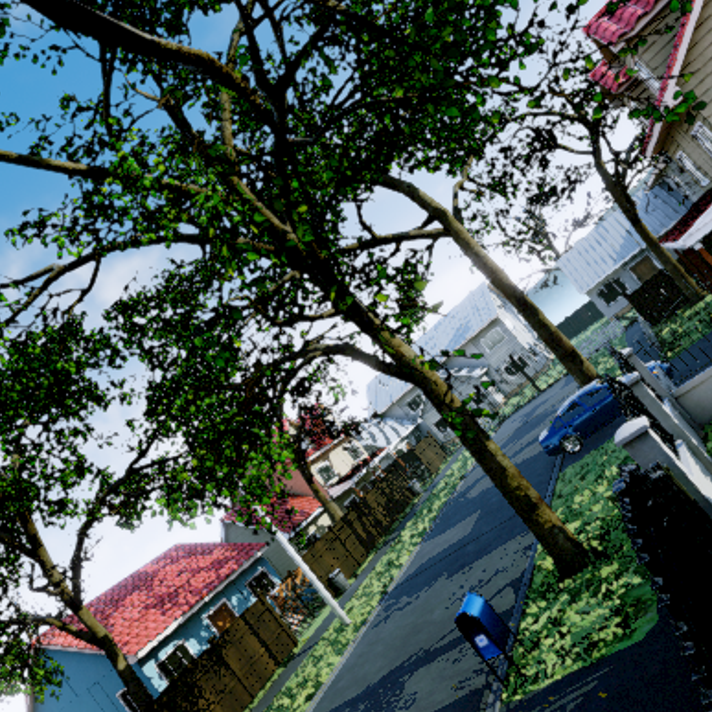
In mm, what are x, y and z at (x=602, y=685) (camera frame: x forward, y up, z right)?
(7694, -4437, 3269)

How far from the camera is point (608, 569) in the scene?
1064 centimetres

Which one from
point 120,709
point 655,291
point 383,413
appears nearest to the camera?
point 120,709

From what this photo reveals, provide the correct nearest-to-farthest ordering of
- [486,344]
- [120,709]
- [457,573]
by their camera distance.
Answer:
[457,573] < [120,709] < [486,344]

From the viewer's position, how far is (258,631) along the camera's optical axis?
2123 centimetres

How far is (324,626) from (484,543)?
818 centimetres

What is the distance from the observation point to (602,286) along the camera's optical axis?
162 feet

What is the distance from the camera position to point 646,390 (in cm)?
1087

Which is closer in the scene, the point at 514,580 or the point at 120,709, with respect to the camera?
the point at 514,580

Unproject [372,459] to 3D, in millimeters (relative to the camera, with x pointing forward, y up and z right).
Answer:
(41496, -7575, 1029)

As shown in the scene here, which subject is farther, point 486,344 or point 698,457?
point 486,344

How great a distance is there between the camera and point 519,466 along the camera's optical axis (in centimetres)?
2499

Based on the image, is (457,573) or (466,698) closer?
(466,698)

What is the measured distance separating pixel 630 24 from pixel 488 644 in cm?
1543

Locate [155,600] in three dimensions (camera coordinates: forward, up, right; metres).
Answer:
(25.61, -11.60, -9.48)

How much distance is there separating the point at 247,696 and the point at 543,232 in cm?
5160

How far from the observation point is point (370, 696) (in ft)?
41.9

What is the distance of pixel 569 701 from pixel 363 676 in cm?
793

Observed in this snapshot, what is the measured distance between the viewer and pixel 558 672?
28.6ft

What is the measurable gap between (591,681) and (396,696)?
5.38m

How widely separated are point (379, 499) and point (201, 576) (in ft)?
37.7

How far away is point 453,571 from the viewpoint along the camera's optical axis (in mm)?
17515

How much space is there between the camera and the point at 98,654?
22378 mm
